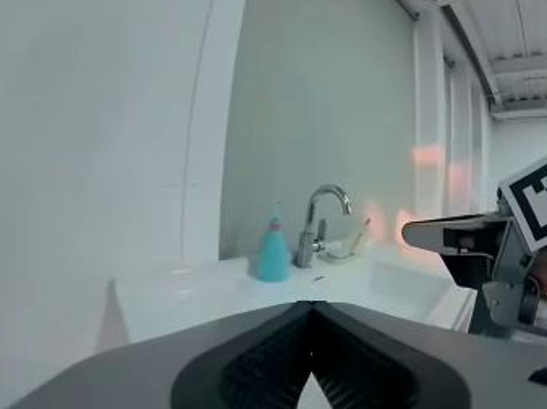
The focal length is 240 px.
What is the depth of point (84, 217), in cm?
38.7
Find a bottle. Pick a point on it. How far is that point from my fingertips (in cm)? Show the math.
Where the fingertips would meet: pixel (324, 288), depth ≈ 11.0 cm
Bottle: pixel (272, 251), depth ≈ 59.8 cm
Forward = object depth - fingertip depth = 59.8 - 11.0 = 48.8 cm
Right of the fingertips ≈ -9.8 cm
Down from the fingertips ≈ 13.7 cm
Distance = sqrt(forward^2 + right^2 + down^2) = sqrt(48.8^2 + (-9.8)^2 + 13.7^2) = 51.6 cm
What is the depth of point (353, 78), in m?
1.240
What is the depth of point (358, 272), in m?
0.821
